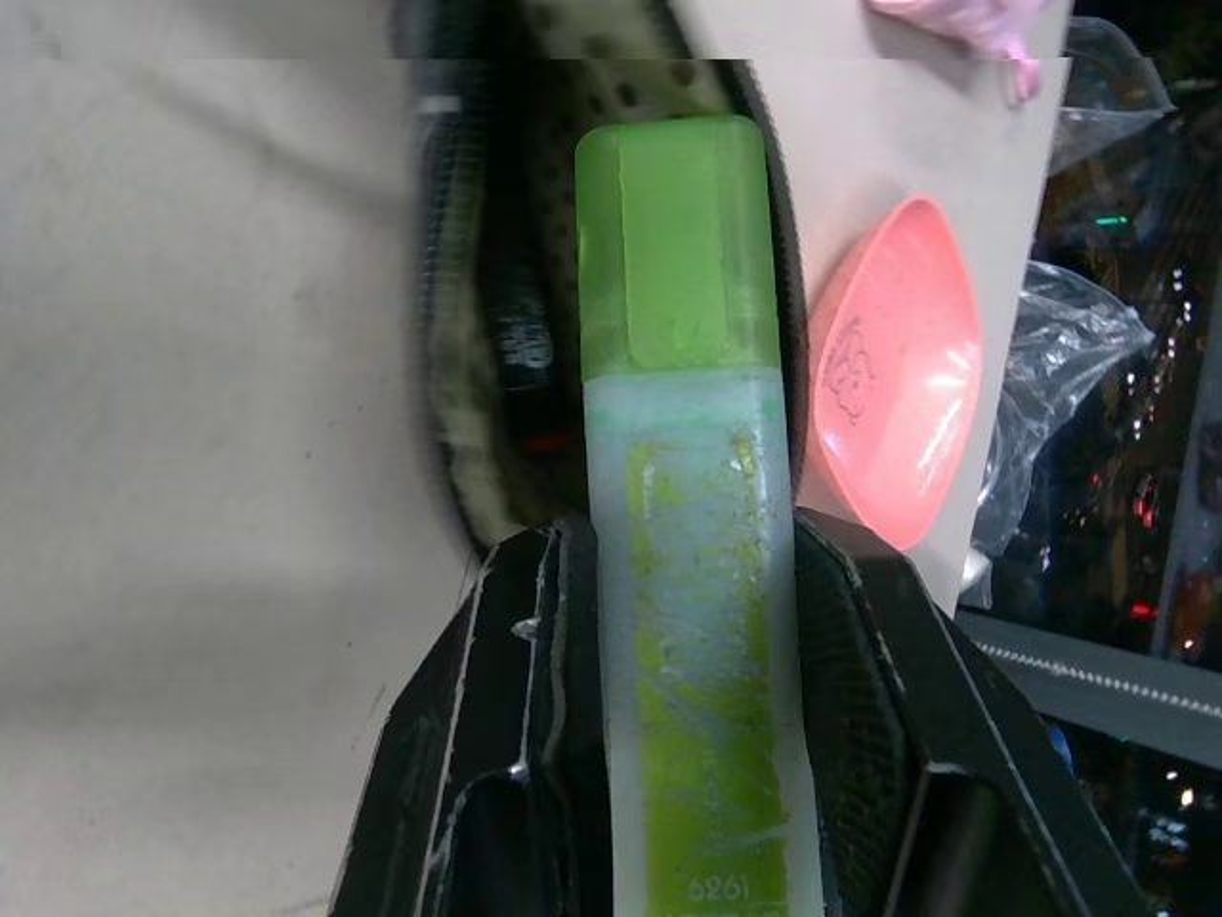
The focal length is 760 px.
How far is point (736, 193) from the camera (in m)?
0.093
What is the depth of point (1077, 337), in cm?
89.3
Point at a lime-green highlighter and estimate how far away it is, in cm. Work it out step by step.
Position in the image: (715, 826)
Opposite edges: (595, 526), (792, 514)
Size in the image = sqrt((792 - 595)^2 + (526 - 514)^2) = 197 px
Actual size: about 2.3 cm
Depth = focal length * actual size / size in the image = 760 * 2.3 / 197 = 8.9 cm
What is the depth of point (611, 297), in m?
0.092
